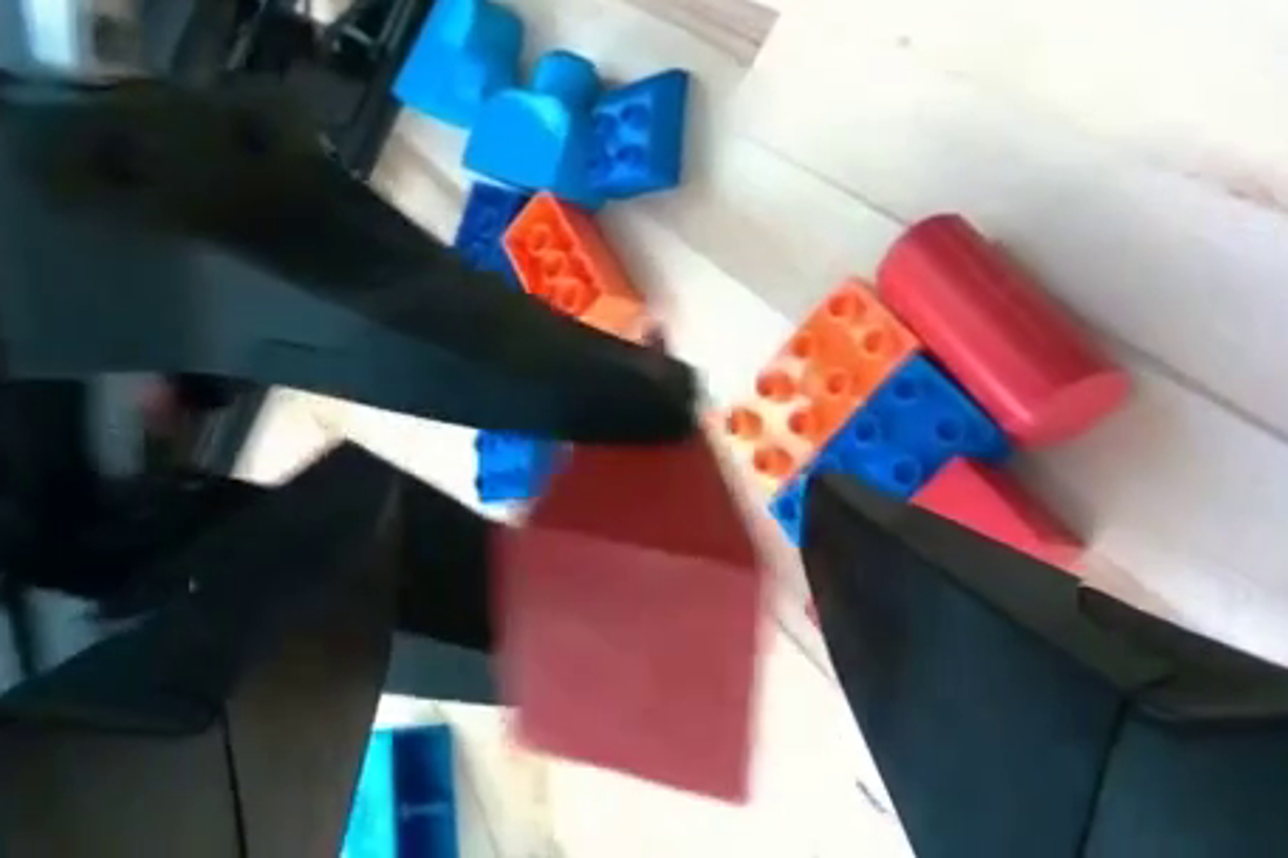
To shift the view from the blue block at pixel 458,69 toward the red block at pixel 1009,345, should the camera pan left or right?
right
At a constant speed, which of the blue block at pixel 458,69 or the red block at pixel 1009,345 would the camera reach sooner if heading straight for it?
the red block
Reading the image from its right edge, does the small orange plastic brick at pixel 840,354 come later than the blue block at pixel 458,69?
no
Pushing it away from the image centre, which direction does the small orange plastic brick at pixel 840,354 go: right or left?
right
